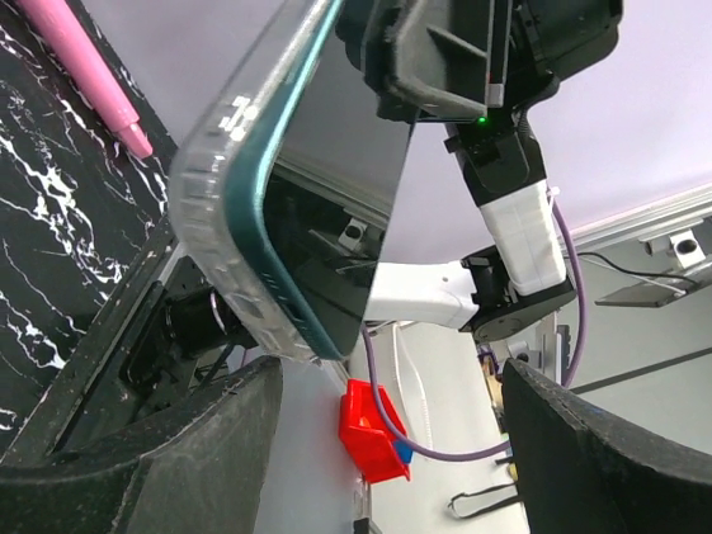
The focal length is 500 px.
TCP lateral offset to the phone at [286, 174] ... 2.0 centimeters to the left
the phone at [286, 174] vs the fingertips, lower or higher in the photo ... higher
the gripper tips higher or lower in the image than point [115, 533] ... higher
